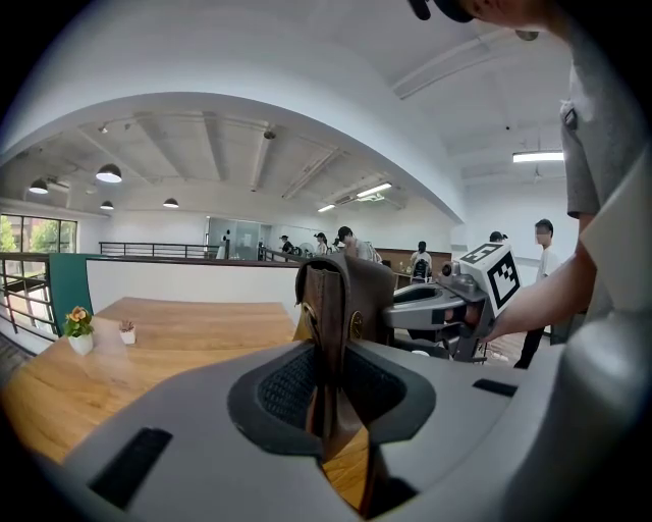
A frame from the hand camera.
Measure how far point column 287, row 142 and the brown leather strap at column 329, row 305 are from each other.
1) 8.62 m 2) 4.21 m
2
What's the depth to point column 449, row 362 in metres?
0.05 m
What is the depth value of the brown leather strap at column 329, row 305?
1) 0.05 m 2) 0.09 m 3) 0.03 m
2
